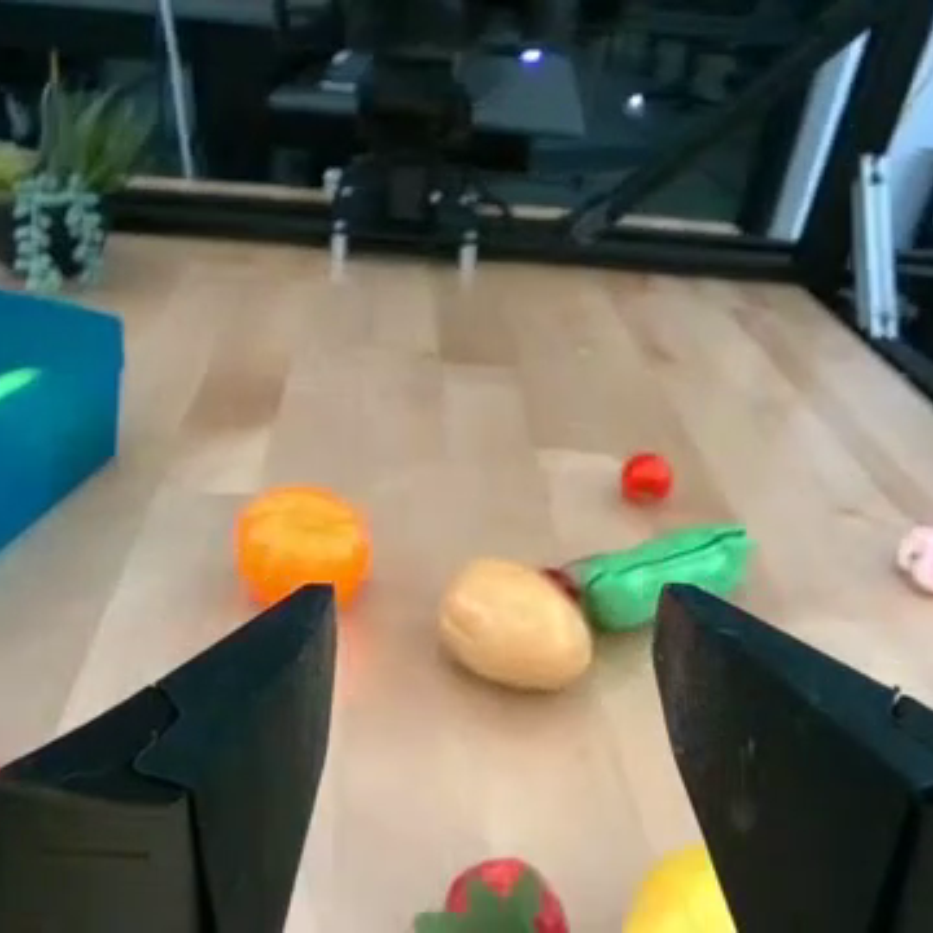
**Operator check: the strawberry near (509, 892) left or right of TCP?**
Right

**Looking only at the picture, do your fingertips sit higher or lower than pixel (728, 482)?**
Lower

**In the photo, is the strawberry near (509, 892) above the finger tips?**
No

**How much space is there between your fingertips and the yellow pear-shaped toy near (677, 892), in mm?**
About 141 mm

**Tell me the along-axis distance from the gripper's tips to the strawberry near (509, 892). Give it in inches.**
About 2.5 in

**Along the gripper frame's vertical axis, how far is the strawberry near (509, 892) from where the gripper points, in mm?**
Down: 114 mm

